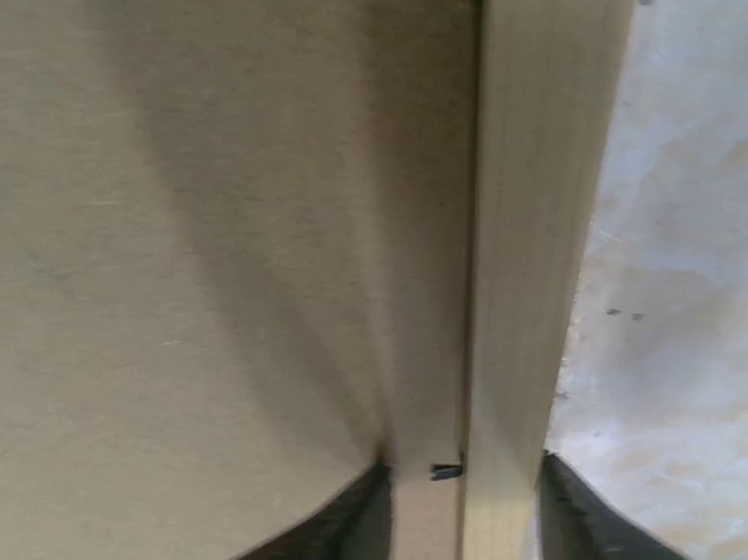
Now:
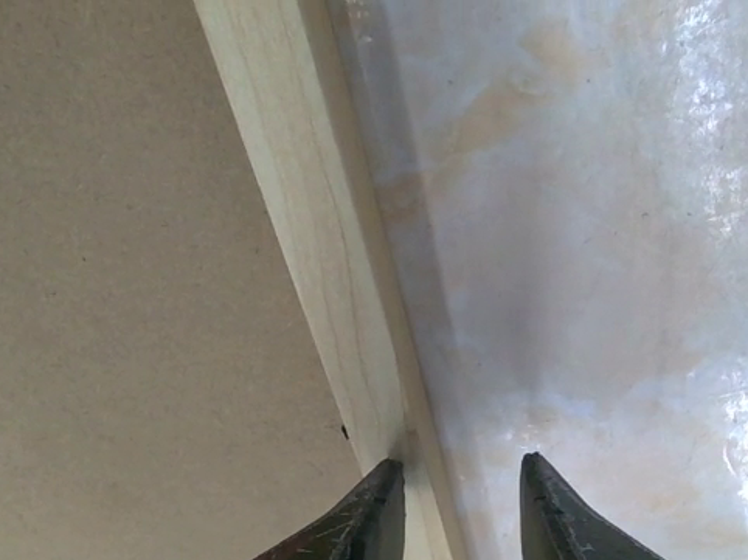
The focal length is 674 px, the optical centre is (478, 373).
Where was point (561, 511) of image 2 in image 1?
on the gripper
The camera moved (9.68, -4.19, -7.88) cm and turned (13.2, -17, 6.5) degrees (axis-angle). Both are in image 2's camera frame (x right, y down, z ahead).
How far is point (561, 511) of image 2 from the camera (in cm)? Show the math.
Match in image 1: it moves with the camera, so can't triangulate
Depth by eye ≈ 10.6 cm
